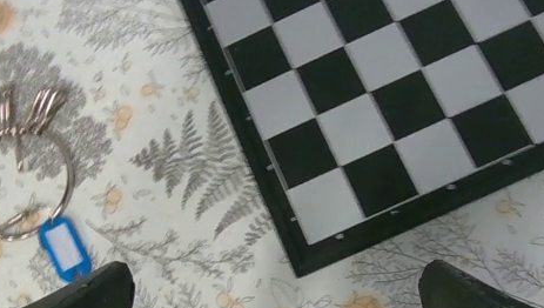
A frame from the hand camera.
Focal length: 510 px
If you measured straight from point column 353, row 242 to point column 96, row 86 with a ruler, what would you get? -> About 217 millimetres apart.
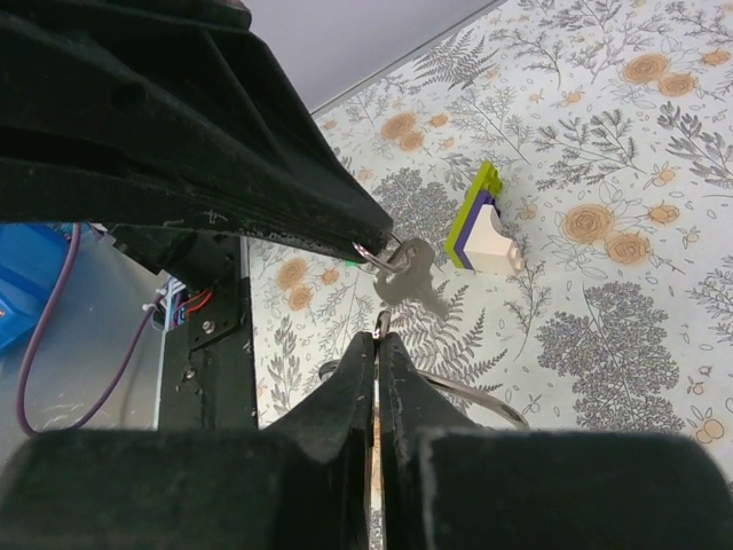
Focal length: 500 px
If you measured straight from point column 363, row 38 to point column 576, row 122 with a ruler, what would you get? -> About 400 millimetres apart.
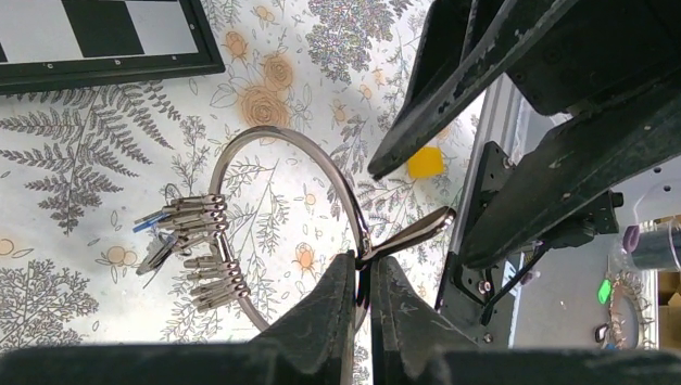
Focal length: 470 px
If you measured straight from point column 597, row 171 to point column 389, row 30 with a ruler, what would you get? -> About 418 millimetres apart.
